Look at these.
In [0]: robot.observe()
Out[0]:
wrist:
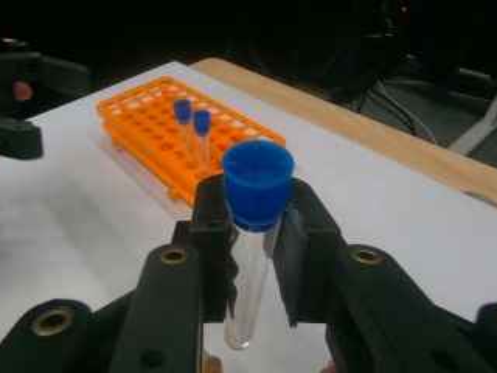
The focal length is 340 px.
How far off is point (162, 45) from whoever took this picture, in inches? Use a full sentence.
Relative to the camera, point (162, 45) sits at a depth of 51.0 in.

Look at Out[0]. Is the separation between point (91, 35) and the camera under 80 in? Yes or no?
yes

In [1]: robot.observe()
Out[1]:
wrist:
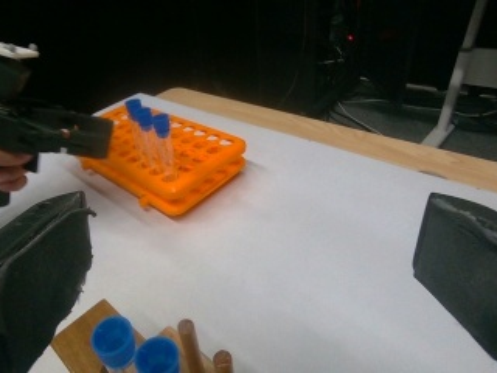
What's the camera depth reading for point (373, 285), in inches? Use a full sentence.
The z-distance from the camera to point (373, 285) is 11.4 in.

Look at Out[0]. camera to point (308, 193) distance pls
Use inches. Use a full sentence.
The camera's distance to point (308, 193) comes out to 3.4 in.

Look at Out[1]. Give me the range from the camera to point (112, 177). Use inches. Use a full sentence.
The range from the camera to point (112, 177) is 16.3 in.

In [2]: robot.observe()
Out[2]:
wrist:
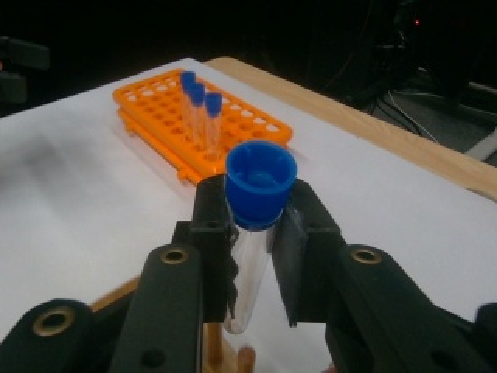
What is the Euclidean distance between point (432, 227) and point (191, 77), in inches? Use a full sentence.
The straight-line distance between point (432, 227) and point (191, 77) is 11.1 in.

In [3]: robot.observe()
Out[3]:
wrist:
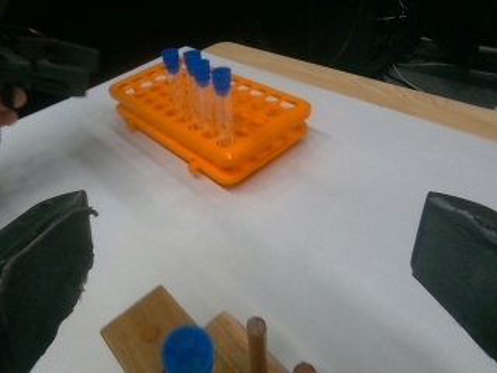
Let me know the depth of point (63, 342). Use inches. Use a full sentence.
The distance between the lens and point (63, 342) is 9.1 in.

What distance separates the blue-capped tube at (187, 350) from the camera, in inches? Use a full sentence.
From the lens, the blue-capped tube at (187, 350) is about 4.0 in away.

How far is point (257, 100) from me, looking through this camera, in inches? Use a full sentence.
The estimated depth of point (257, 100) from the camera is 14.5 in.

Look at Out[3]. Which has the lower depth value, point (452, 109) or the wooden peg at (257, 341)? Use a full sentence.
Of point (452, 109) and the wooden peg at (257, 341), the camera is closer to the wooden peg at (257, 341).

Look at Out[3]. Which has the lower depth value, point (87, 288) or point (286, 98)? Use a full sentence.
Point (87, 288) and point (286, 98) differ in depth, and the closer of them is point (87, 288).

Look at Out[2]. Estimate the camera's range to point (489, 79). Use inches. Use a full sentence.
The camera is separated from point (489, 79) by 75.4 in.

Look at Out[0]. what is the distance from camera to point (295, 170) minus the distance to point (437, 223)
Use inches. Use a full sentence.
Point (295, 170) sits deeper in the scene than point (437, 223), by 2.4 in.

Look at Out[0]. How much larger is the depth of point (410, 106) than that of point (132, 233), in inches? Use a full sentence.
The extra depth of point (410, 106) over point (132, 233) is 55.9 in.

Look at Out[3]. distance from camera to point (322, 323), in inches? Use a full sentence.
The picture puts point (322, 323) at a depth of 9.2 in.

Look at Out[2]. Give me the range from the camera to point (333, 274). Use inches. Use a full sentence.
Measured from the camera, point (333, 274) is 2.9 in away.

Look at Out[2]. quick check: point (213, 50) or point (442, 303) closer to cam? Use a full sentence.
Between point (213, 50) and point (442, 303), the one more in the foreground is point (442, 303).

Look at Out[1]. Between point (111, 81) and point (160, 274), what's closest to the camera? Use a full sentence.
In the comparison between point (111, 81) and point (160, 274), the closer to the camera is point (160, 274).

